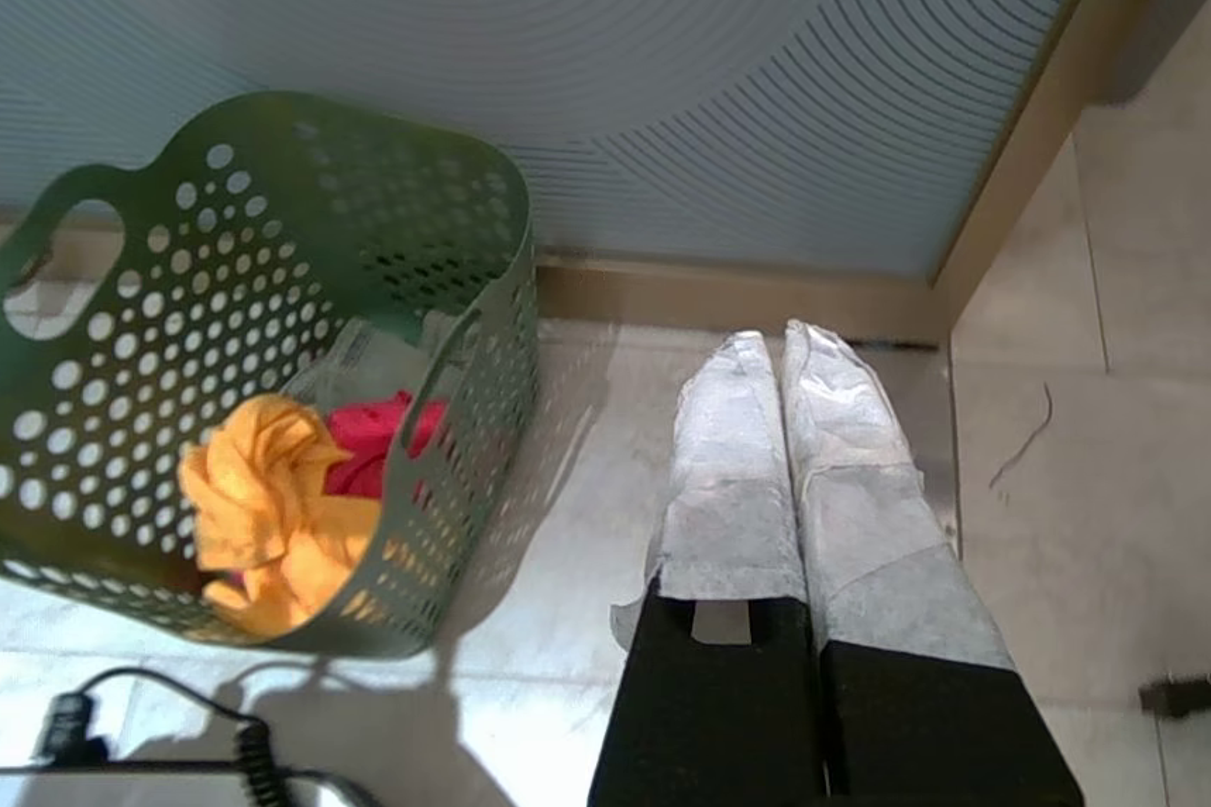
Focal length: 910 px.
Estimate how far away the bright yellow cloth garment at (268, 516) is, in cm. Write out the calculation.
True span ~ 14.6 cm
Endpoints: (206, 569), (346, 451)
Apparent span = sqrt((346 - 206)**2 + (569 - 451)**2) = 183 px
Distance = focal length * true span / apparent span = 910 * 14.6 / 183 = 72.6 cm
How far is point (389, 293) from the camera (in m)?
0.908
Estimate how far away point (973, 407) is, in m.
0.953
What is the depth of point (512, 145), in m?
0.738
